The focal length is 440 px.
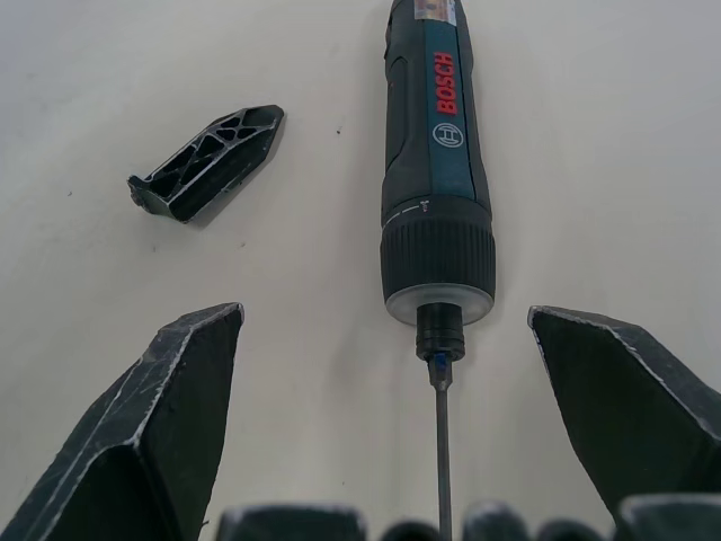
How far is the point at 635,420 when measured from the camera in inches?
2.69

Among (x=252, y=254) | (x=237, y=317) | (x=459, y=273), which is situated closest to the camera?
(x=237, y=317)

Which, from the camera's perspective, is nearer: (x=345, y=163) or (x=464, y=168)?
(x=464, y=168)

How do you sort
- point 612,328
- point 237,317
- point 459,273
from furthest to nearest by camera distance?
point 459,273 → point 237,317 → point 612,328

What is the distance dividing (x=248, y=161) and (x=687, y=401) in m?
0.164

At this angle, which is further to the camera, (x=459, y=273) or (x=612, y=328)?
(x=459, y=273)

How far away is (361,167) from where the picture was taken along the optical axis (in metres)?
0.184

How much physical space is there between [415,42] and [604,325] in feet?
0.471

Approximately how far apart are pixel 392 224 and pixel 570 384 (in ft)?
0.243

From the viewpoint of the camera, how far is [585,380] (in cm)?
8.2

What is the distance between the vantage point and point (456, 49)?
0.177 meters

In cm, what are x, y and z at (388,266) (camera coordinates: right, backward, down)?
(0.8, -14.0, 0.0)

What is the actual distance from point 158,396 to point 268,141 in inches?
5.68

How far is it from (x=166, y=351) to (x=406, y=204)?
3.62 inches

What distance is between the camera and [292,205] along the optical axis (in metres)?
0.176

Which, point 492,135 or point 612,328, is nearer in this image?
point 612,328

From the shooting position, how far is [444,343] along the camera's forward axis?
0.413 feet

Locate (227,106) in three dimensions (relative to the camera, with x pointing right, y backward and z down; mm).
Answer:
(-61, -200, -73)

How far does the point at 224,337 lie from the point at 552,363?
70mm

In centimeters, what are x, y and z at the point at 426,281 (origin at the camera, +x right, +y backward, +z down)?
(1.9, -13.0, 0.4)

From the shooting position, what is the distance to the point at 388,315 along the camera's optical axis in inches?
6.01

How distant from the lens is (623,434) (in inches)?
2.80

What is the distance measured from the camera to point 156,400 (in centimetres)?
6.1
